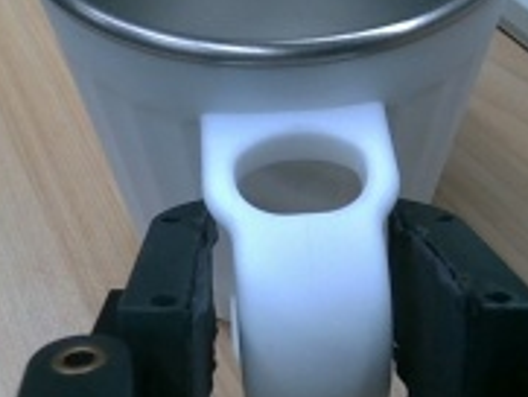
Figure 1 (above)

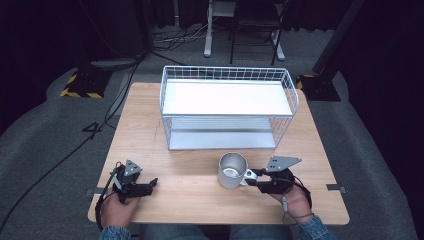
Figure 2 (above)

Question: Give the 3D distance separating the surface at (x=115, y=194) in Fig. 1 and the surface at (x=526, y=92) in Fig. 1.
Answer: 14.1cm.

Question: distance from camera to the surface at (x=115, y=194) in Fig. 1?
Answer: 19.8cm.

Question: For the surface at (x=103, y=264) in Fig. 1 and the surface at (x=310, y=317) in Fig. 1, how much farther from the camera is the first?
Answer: 11.3cm.

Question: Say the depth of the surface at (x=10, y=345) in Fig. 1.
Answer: 17.0cm.

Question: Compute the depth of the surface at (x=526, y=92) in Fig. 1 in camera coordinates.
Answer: 21.7cm.

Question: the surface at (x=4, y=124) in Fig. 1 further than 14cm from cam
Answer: Yes.

